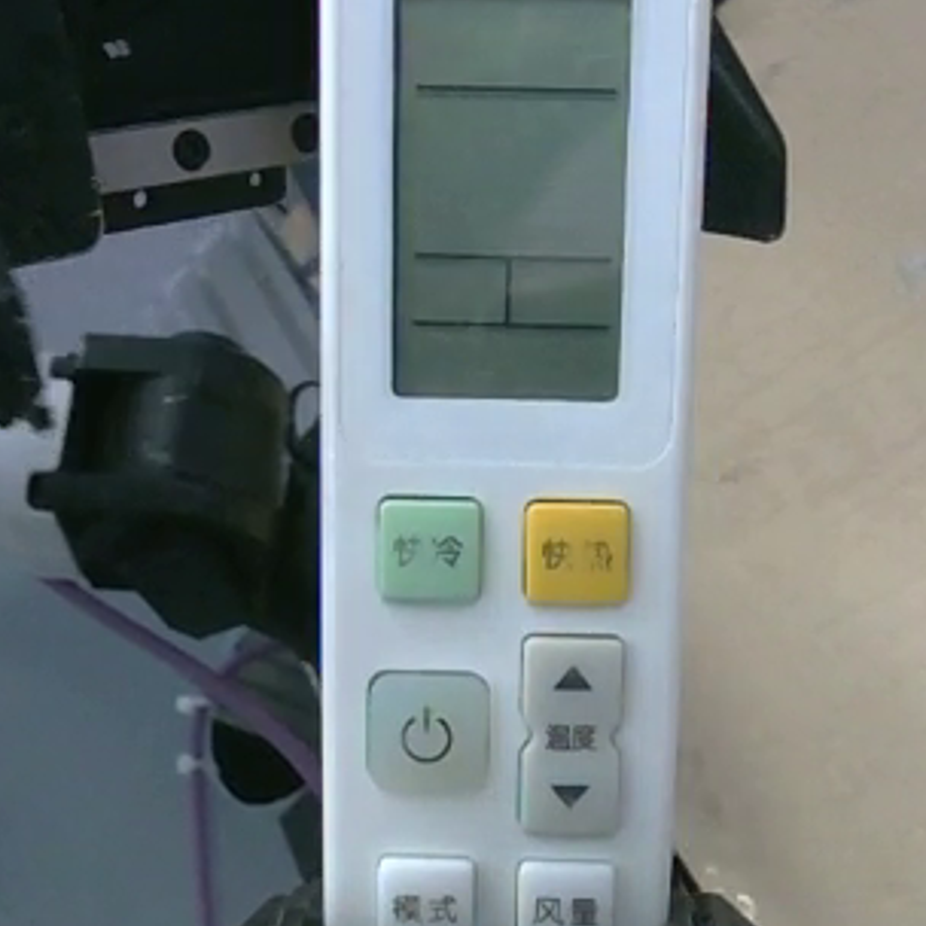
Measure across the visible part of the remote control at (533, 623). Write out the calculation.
True span: about 3.4 cm
Endpoints: (321, 622), (681, 625)
Span in the image = sqrt((681 - 321)^2 + (625 - 622)^2) = 360 px
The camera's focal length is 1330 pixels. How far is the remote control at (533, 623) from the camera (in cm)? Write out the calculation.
Distance from the camera = focal length * true span / span in the image = 1330 * 3.4 / 360 = 12.6 cm
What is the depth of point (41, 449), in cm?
42.4
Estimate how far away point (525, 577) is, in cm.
12.6
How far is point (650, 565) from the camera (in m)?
0.126
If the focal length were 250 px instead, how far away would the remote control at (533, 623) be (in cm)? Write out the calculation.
Distance from the camera = focal length * true span / span in the image = 250 * 3.4 / 360 = 2.4 cm
